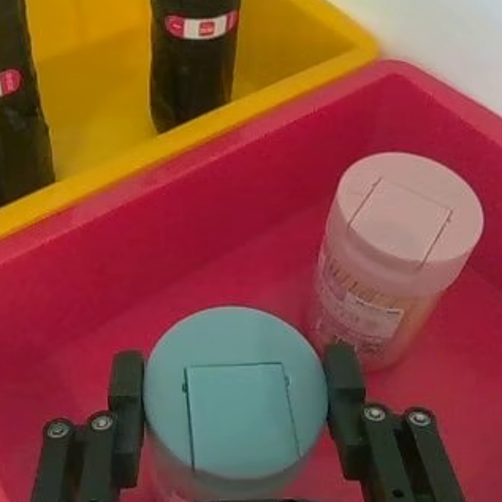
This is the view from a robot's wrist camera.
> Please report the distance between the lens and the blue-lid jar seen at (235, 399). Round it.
15cm
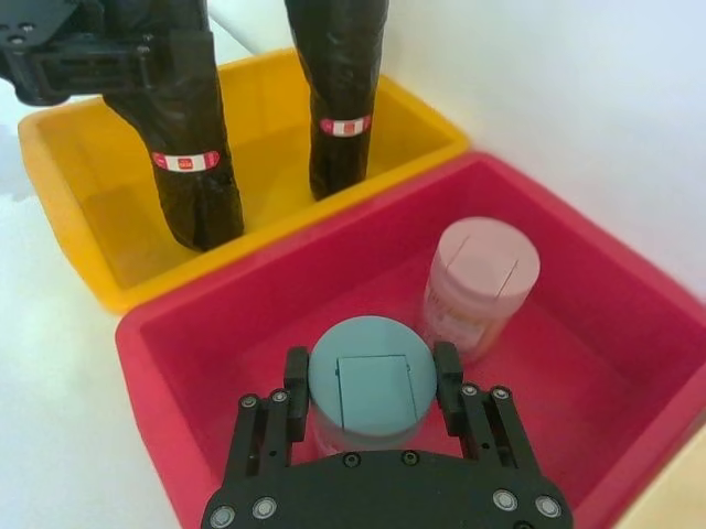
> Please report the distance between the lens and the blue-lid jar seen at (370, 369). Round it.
16cm
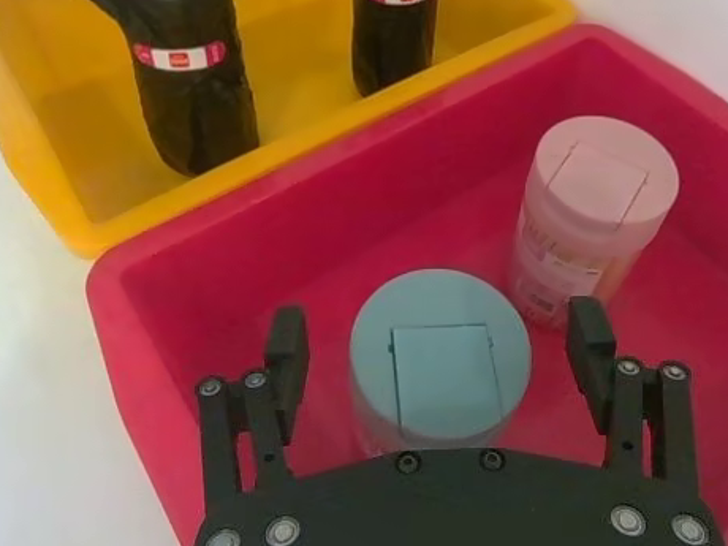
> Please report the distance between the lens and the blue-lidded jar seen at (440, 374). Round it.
16cm
